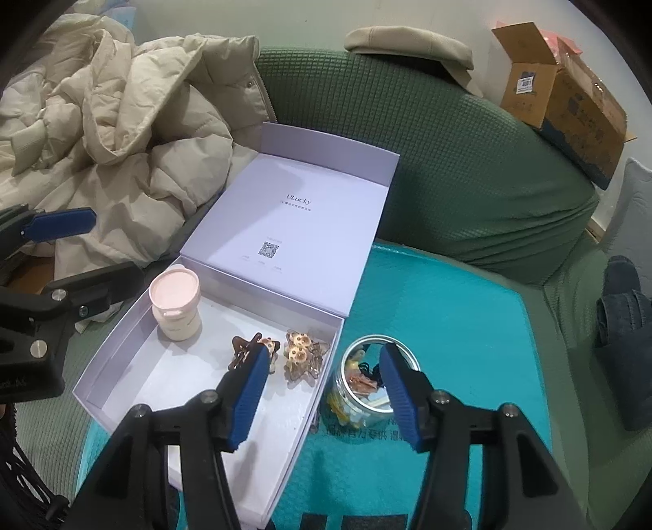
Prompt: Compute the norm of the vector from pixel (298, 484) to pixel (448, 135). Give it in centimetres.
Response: ~50.6 centimetres

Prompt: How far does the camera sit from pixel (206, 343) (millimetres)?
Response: Maybe 267 millimetres.

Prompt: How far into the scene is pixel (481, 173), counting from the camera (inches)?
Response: 13.7 inches or so.

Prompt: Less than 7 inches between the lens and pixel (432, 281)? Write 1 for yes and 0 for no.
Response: 0

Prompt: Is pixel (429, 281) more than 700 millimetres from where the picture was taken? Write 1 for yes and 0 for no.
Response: 0

